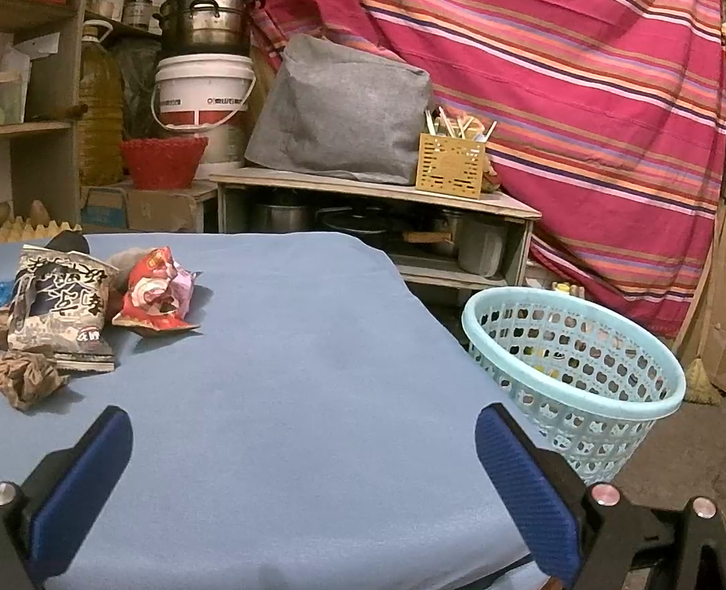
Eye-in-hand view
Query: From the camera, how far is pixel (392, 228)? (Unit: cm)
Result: Approximately 103.4cm.
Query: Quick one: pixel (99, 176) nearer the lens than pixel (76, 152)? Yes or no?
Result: No
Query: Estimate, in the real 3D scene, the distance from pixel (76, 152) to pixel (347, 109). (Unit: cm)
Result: Roughly 67.0cm in a straight line.
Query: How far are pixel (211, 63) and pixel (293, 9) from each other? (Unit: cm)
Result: About 37.7cm apart.
